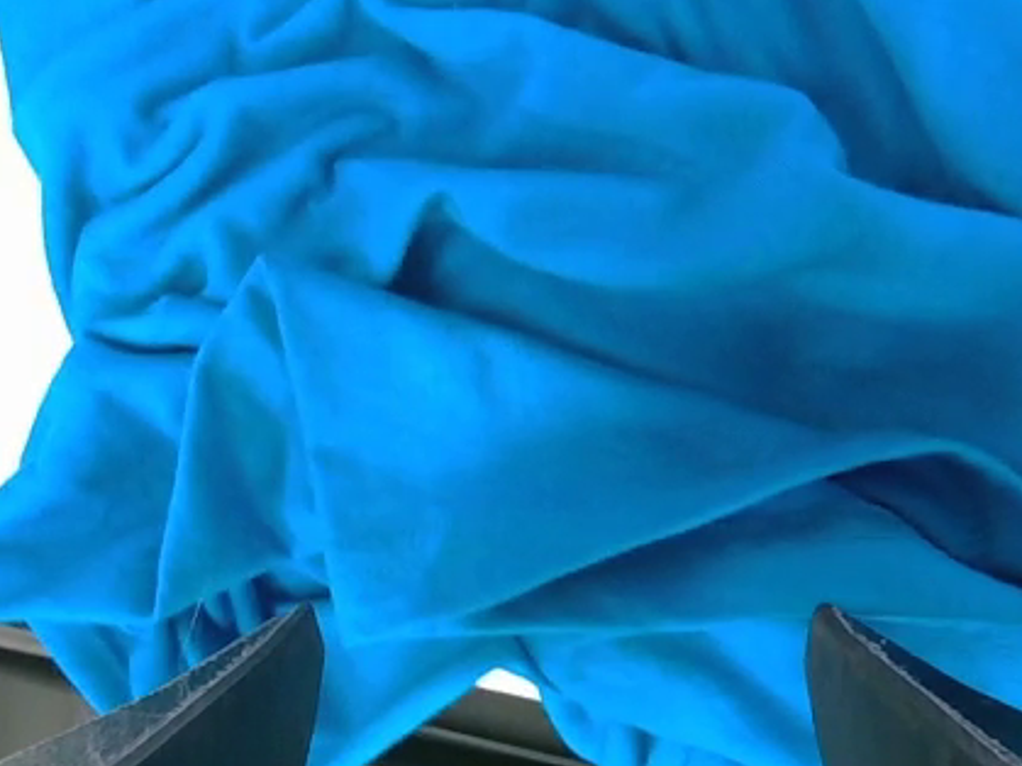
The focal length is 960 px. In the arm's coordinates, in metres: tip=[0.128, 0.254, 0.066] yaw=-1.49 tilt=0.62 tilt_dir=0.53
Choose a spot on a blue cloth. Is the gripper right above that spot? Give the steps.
Blue cloth: pixel (574, 298)
Going straight down, the gripper lands at: (596, 586)
Offset right in the image ≈ -0.009 m
Offset up in the image ≈ 0.048 m
Image right, in the arm's axes = (cos(yaw), sin(yaw)) = (cos(-1.49), sin(-1.49)) = (0.081, -0.997)
Image up, in the arm's axes = (-sin(yaw), cos(yaw)) = (0.997, 0.081)
Move = offset right × image right + offset up × image up = -0.009 × (0.081, -0.997) + 0.048 × (0.997, 0.081) = (0.047, 0.013) m
Target = tip + move = (0.128, 0.254) + (0.047, 0.013) = (0.175, 0.267) m
Distance to move = √(0.047² + 0.013²) = 0.049 m
Lined up (within 0.02 m)? 0.049 ≥ 0.02, so no
